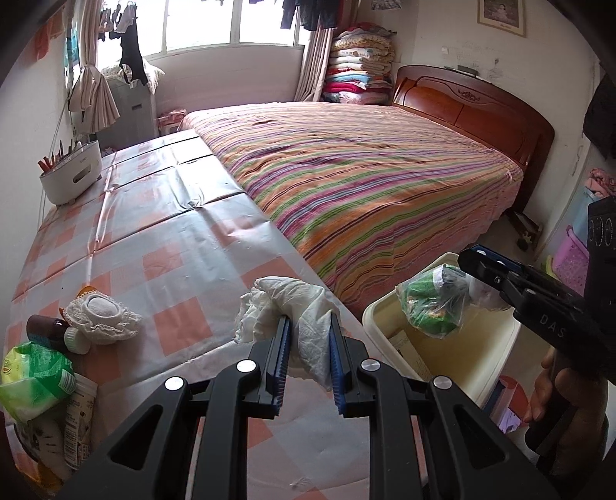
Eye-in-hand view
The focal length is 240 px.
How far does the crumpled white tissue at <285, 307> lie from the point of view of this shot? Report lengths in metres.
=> about 0.123 metres
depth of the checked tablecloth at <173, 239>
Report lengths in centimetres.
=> about 30.3 centimetres
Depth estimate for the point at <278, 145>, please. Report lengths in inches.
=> about 22.6 inches
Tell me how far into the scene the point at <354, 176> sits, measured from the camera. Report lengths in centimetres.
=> about 46.0 centimetres
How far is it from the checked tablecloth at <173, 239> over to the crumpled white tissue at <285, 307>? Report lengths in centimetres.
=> about 26.3 centimetres
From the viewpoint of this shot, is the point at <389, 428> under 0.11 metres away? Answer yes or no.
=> yes
